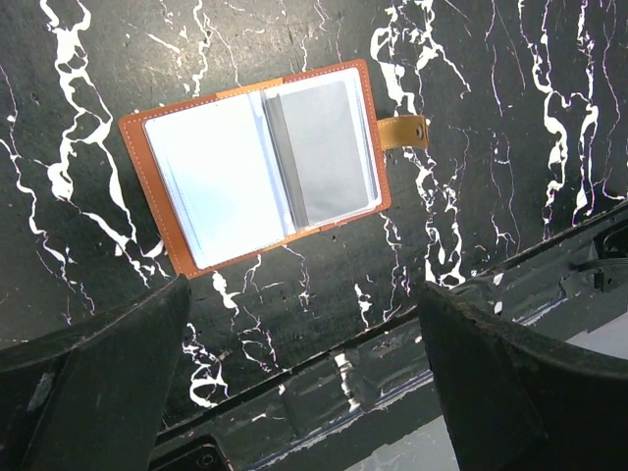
How long is the brown card holder please? roughly 15.6 centimetres
Determine the physical width of the brown card holder. roughly 10.1 centimetres
What's the camera depth reading for the brown card holder? roughly 26.9 centimetres
